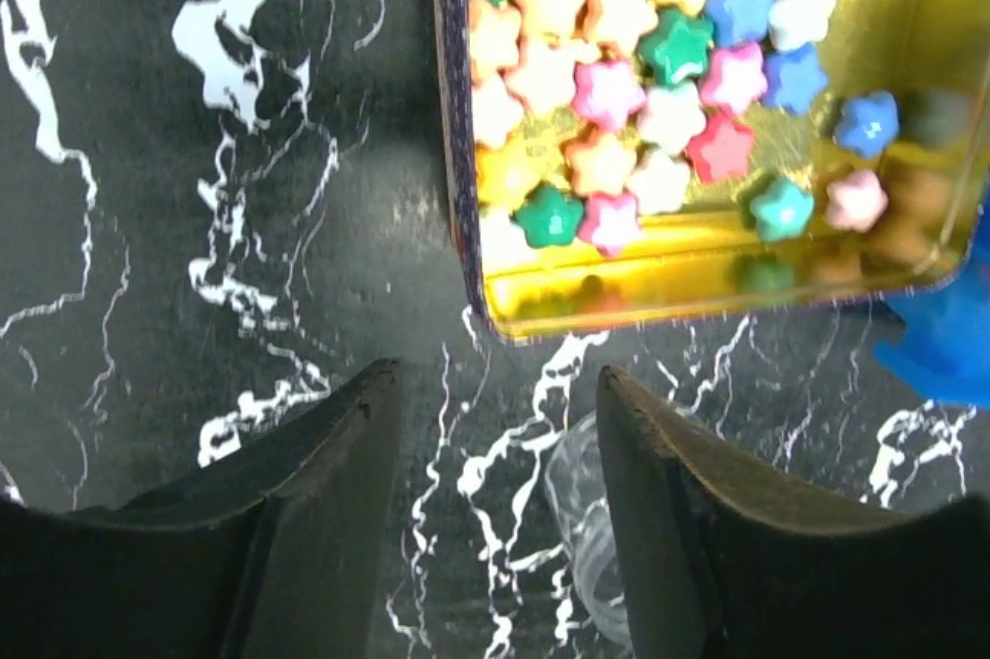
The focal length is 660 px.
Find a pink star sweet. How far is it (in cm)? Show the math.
Pixel: (732, 86)
Edges: (726, 50), (738, 114)
Size in the image = sqrt((738 - 726)**2 + (114 - 50)**2) = 65 px
True size ~ 2.1 cm
Depth = focal length * true size / size in the image = 660 * 2.1 / 65 = 21.3 cm
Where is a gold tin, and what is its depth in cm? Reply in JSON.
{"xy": [931, 40], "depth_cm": 22.5}
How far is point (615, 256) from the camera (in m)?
0.248
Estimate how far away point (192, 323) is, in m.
0.237
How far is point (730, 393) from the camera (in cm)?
30.1
